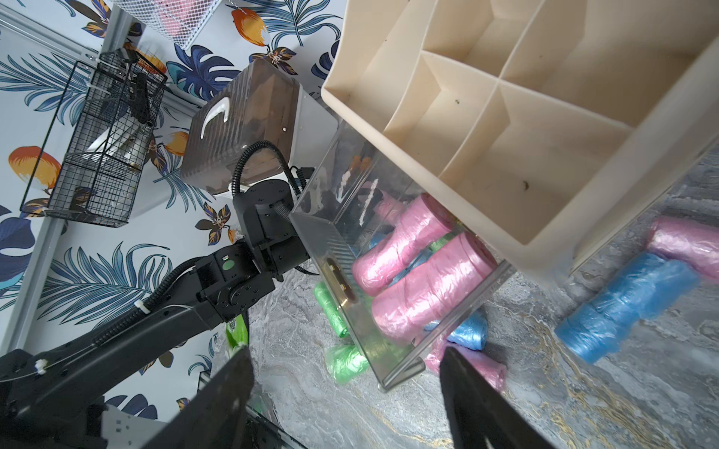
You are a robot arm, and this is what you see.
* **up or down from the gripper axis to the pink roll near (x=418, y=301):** Down
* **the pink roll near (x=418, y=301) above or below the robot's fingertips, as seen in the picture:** Above
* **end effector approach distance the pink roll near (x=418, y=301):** 8.1 cm
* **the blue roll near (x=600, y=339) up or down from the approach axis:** Down
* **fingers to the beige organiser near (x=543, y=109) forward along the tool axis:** 5.5 cm
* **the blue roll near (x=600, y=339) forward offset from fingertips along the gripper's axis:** 10.3 cm
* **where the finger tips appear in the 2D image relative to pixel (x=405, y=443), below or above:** Above
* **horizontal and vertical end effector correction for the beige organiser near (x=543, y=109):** Right 8.3 cm, up 7.9 cm
